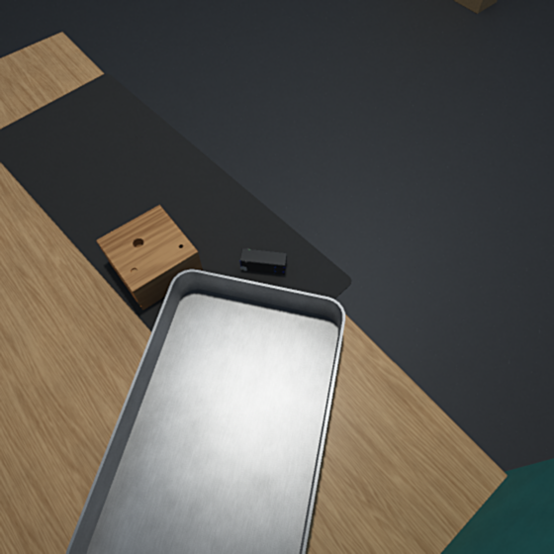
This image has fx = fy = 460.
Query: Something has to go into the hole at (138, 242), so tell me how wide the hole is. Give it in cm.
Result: 1.6
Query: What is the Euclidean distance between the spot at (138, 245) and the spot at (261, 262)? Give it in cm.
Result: 18.0
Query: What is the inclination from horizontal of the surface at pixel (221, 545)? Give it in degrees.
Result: 0
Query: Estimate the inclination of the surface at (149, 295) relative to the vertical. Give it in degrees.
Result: 0
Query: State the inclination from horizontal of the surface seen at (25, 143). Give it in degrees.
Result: 0
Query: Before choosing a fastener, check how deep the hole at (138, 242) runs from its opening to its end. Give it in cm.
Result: 1.4
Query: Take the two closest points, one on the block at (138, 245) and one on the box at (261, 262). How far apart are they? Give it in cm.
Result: 5.7
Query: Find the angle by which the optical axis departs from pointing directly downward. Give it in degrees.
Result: 29
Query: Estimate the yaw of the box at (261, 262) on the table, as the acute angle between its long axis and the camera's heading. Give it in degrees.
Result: 83
